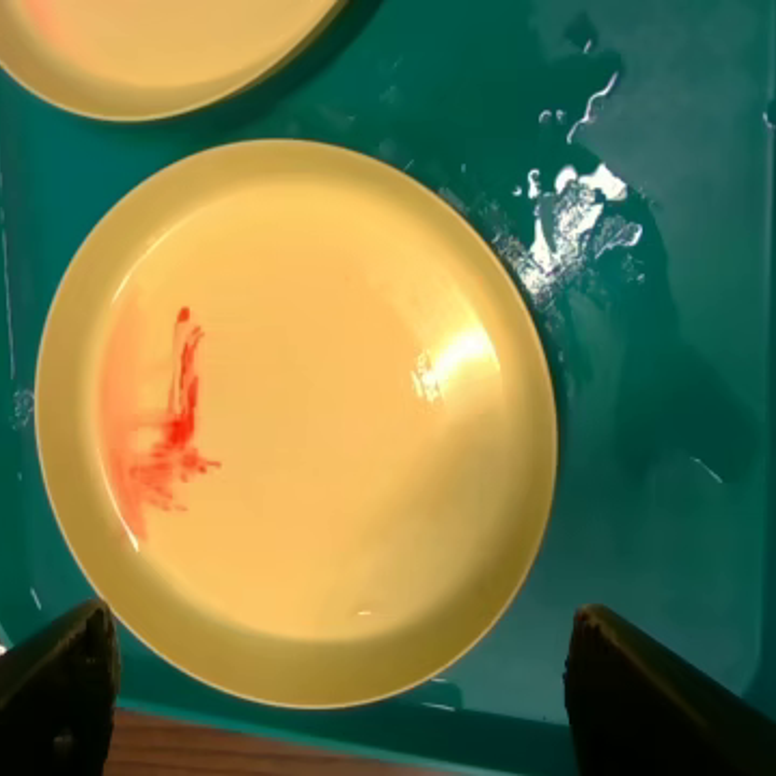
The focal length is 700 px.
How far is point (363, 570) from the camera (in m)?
0.239
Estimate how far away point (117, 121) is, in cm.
25.8
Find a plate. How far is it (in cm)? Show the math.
Location: (294, 399)
Opposite edges: (296, 141), (296, 705)
Span in pixels = 705 - 141 = 564 px
Actual span ≈ 18.7 cm
Distance = focal length · actual span / span in pixels = 700 · 18.7 / 564 = 23.2 cm
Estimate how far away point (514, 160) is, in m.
0.211
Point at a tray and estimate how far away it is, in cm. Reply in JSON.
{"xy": [630, 130], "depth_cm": 19.9}
